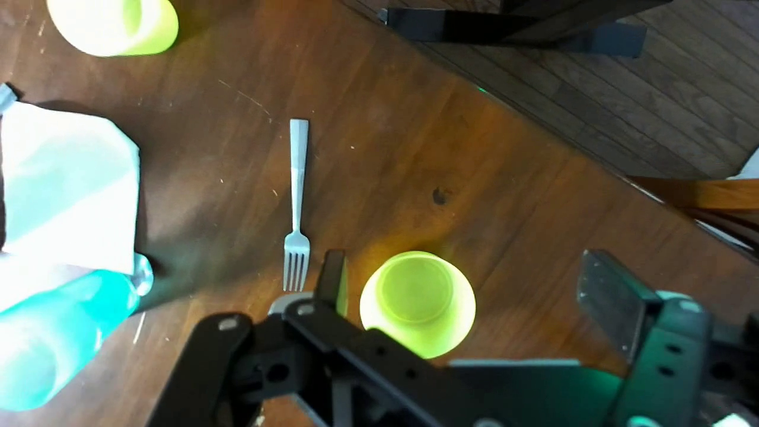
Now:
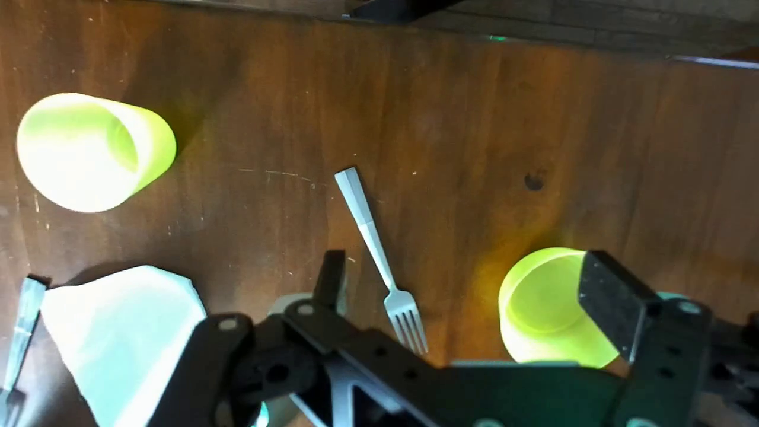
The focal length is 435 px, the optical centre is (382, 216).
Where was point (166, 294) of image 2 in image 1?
[114, 151]
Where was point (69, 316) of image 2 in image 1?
[25, 132]
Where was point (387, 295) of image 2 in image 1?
[290, 233]
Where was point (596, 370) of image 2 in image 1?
on the gripper
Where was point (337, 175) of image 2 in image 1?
[291, 121]
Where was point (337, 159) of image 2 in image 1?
[298, 108]
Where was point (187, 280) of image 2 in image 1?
[136, 148]
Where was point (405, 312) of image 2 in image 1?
[299, 254]
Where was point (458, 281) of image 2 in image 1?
[349, 248]
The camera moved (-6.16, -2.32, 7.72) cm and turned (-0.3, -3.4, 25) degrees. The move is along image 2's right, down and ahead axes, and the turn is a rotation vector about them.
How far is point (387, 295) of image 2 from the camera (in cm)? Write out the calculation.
In image 1: (290, 233)
Lens distortion: small
With the camera's turn undone = (290, 233) rotated by (0.3, 3.4, -25) degrees = (331, 262)
Parallax in x = 331 - 387 = -56 px
Pixels from centre = 331 - 382 = -51 px
Depth = (focal length * move right - pixels from centre * move ahead) / parallax = (435 * (-6.16) - (-51) * 7.72) / (-56) = (-2679.6 - (-393.72)) / (-56) = -2285.88 / (-56) = 40.8 cm
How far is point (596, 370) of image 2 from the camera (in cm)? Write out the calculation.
In image 1: it moves with the camera, so can't triangulate
Estimated depth ≈ 9.5 cm
